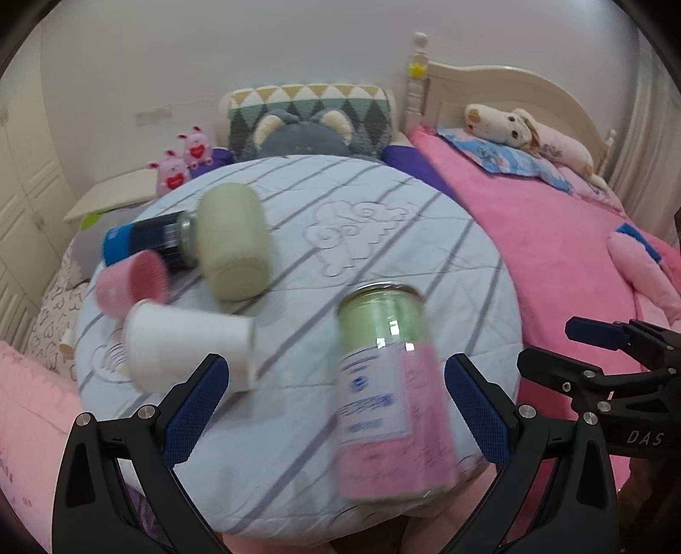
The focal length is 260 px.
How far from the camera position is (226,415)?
16.4 centimetres

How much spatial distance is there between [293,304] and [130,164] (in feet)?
5.226

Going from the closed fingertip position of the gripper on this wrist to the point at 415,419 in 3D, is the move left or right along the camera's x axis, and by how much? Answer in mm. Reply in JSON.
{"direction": "right", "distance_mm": 40}

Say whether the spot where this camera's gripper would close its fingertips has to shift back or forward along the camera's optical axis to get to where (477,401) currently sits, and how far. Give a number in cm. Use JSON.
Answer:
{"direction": "back", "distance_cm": 5.4}

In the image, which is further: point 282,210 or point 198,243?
point 282,210

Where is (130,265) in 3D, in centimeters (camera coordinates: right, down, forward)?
(-17.6, -1.3, 17.5)

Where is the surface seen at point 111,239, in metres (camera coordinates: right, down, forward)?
(-0.246, -0.044, 0.209)

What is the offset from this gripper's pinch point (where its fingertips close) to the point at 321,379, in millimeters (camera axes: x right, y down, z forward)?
(-10, 41, 60)

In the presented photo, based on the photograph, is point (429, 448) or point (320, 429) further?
point (320, 429)

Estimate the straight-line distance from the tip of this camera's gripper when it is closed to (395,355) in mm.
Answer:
34

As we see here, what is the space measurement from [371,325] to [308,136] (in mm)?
857

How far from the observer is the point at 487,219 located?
621 mm

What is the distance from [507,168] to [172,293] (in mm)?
1127

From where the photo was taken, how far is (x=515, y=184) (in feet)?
2.535

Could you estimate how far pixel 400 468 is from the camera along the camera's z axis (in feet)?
0.321

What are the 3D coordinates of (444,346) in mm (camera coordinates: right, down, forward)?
(94, 57, 206)

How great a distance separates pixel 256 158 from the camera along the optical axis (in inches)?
33.84

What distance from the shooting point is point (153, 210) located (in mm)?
353

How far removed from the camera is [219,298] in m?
0.238

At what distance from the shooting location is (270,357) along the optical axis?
0.201 metres

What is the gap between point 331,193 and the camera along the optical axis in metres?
0.369

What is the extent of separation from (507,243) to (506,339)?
46.4cm

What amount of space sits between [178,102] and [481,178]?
1378mm

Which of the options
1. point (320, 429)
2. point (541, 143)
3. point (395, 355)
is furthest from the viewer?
point (541, 143)

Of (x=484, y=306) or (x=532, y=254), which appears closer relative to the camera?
(x=484, y=306)

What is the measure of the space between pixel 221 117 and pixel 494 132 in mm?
1167

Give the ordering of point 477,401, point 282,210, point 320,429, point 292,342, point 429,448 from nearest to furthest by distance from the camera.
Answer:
point 477,401 < point 429,448 < point 320,429 < point 292,342 < point 282,210
